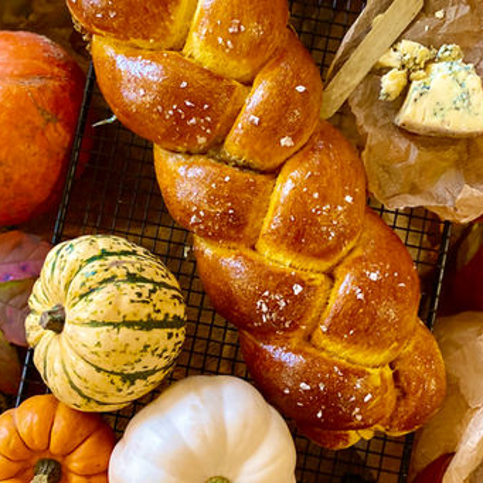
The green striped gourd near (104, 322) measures 10.6 cm across.
